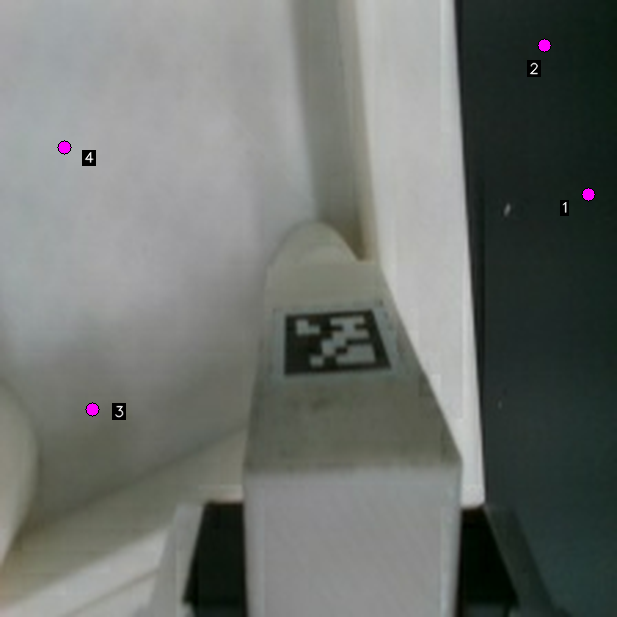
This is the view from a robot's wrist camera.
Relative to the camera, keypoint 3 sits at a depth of 15.2 centimetres.
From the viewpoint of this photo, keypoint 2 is 15.3 centimetres away.
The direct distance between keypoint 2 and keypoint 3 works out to 17.4 centimetres.
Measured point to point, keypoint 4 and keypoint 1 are 18.4 centimetres apart.
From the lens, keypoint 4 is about 13.9 centimetres away.
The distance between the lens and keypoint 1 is 16.4 centimetres.
